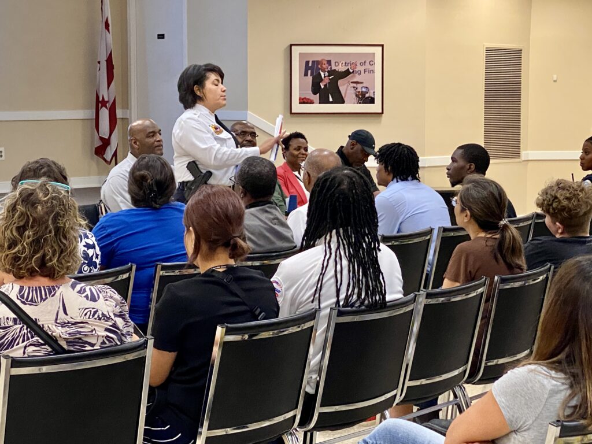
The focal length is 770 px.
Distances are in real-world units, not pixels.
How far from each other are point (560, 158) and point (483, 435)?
8.50 meters

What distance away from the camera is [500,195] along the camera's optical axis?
10.7 ft

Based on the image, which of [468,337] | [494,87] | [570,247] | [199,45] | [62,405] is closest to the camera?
[62,405]

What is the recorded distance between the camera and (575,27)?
9609 mm

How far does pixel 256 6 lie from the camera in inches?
300

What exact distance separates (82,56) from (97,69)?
205 mm

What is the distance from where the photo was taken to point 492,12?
29.0 ft

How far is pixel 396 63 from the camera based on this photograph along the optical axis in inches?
318

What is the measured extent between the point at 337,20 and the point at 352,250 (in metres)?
5.71

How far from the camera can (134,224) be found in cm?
328

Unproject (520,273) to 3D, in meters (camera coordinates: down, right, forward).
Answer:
(0.21, 0.91, 3.13)

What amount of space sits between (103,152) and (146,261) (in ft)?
16.4

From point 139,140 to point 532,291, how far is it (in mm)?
2946

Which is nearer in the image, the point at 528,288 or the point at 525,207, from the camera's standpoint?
the point at 528,288

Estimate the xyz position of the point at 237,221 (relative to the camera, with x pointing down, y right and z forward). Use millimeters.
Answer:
(-3, -176, 2340)

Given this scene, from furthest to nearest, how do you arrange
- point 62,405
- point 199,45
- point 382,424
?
point 199,45, point 382,424, point 62,405

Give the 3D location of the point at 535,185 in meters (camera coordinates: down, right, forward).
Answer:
(-0.46, 2.98, 9.59)

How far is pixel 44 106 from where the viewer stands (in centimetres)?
771

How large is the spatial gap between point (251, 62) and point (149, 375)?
5.95 meters

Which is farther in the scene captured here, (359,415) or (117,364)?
(359,415)

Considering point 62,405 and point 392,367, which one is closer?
point 62,405

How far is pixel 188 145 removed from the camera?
4824 millimetres

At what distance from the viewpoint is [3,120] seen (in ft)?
24.5
